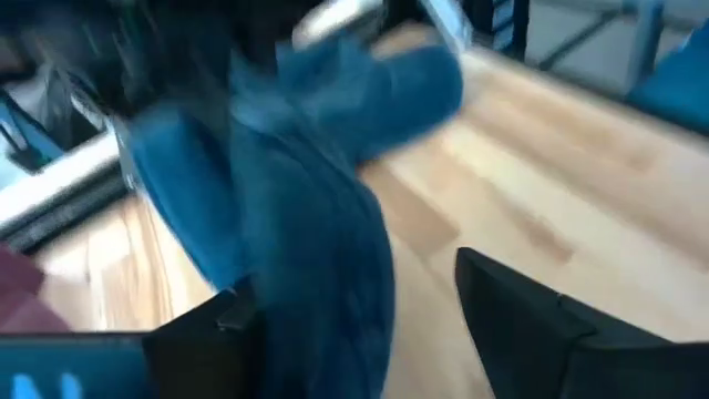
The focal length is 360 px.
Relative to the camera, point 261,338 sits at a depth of 6.6cm.
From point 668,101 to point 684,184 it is 35.4cm.
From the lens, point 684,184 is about 25.8cm away.
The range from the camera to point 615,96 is 32.6cm.
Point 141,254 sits 37.2cm from the camera.
